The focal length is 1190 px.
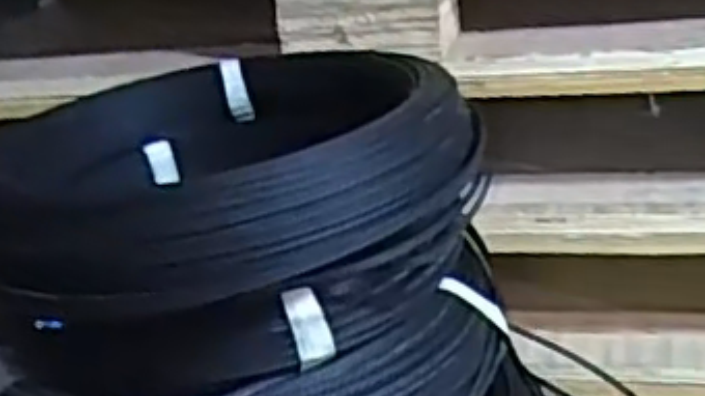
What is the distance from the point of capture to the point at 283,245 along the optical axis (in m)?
0.62

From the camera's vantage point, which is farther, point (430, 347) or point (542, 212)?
point (542, 212)

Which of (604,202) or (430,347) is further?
(604,202)

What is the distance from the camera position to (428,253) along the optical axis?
0.69 m

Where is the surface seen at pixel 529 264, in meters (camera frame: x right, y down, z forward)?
(0.152, 0.057, 1.039)

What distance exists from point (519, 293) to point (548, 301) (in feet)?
0.08

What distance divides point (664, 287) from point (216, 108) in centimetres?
40.6

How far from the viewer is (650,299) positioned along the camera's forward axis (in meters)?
1.02

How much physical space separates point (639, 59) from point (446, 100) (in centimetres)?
21.0

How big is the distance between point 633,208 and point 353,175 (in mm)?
320

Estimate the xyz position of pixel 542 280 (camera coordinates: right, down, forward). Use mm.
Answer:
(162, 71, 1036)

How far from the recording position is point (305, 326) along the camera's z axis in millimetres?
636

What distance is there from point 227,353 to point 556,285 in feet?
1.17

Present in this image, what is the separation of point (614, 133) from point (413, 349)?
1.535ft

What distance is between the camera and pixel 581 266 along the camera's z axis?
1.03 m

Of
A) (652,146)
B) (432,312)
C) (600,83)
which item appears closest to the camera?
(432,312)

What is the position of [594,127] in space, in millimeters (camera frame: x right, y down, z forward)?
(214, -63, 1070)

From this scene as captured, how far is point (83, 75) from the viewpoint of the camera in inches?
41.18

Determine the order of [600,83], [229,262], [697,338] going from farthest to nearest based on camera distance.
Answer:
[697,338] > [600,83] > [229,262]

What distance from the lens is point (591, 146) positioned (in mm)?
1080

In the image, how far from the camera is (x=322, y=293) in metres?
0.64

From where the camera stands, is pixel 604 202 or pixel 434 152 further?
pixel 604 202

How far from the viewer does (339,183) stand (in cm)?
64.1
